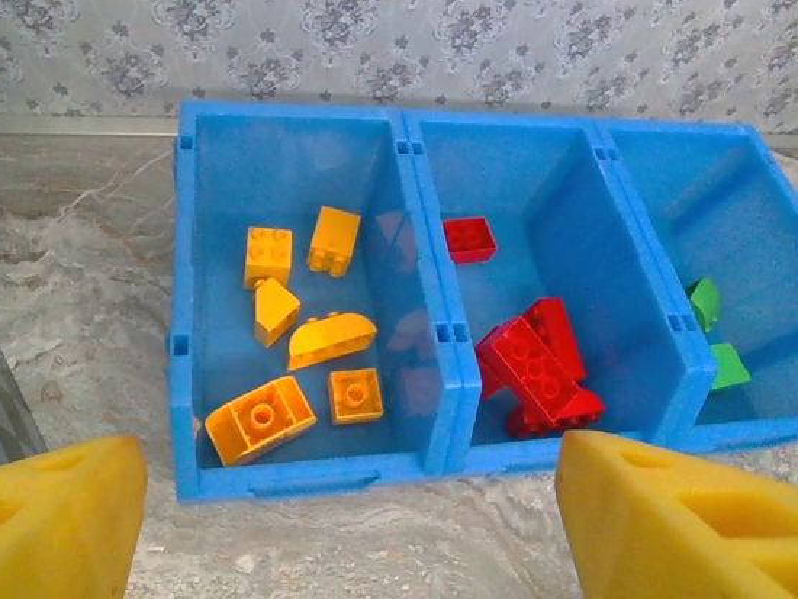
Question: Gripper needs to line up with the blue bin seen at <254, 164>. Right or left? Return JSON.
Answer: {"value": "left"}

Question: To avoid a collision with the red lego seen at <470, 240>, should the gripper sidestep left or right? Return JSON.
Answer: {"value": "left"}

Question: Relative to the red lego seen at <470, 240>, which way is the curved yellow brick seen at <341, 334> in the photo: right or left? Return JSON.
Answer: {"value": "left"}

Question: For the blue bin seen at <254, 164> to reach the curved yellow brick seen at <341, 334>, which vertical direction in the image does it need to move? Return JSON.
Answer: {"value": "down"}

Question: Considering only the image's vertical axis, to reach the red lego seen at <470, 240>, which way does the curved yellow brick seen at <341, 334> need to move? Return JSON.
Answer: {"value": "up"}

